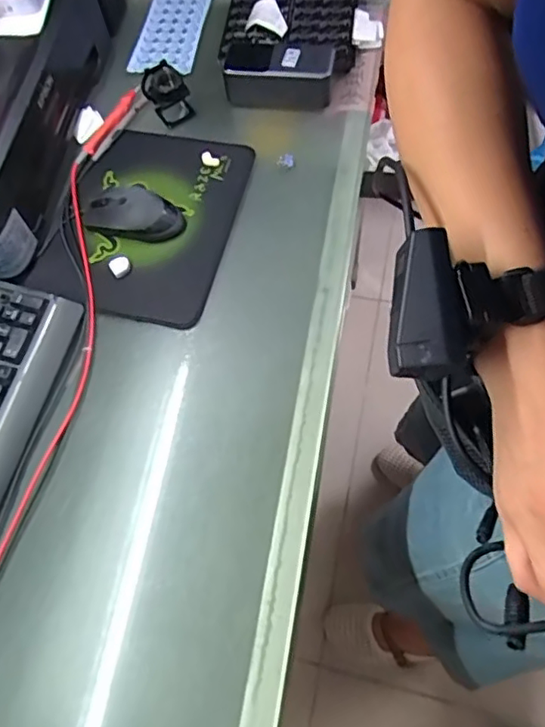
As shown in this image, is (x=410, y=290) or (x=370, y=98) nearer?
(x=410, y=290)

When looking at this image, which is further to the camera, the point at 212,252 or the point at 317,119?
the point at 317,119

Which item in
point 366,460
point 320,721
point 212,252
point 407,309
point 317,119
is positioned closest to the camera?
point 407,309

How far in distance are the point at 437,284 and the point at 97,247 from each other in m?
0.466

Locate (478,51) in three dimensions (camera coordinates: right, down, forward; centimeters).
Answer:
(10.6, -16.1, 30.2)

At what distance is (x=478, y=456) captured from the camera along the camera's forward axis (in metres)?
0.397

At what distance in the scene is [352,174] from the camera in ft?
2.193

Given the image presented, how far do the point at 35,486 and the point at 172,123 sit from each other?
1.505ft

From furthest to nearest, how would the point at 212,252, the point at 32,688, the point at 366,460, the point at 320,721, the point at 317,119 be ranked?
the point at 366,460 > the point at 320,721 > the point at 317,119 > the point at 212,252 > the point at 32,688

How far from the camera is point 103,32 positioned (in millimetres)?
750

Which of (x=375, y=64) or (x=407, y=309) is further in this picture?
(x=375, y=64)

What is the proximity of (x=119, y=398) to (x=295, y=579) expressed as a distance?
236 millimetres

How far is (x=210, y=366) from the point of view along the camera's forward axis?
579 millimetres

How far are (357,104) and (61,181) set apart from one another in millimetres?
370

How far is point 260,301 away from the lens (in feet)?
2.031

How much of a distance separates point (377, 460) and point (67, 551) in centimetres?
82.9

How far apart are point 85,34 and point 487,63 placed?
592mm

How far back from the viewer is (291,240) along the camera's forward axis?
2.123 ft

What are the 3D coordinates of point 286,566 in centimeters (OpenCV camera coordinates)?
(1.2, 17.3, 51.3)

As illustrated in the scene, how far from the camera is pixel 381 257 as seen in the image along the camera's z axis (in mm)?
1474

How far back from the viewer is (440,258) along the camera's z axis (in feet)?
0.929

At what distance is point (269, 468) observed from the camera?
544 millimetres

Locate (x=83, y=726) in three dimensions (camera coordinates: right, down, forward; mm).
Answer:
(-152, 290, 477)
